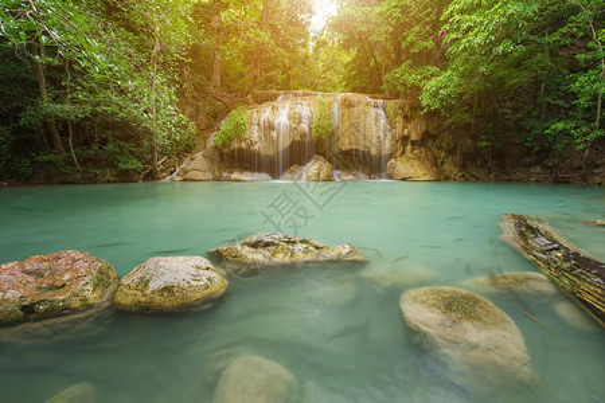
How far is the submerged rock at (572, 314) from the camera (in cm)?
160.0
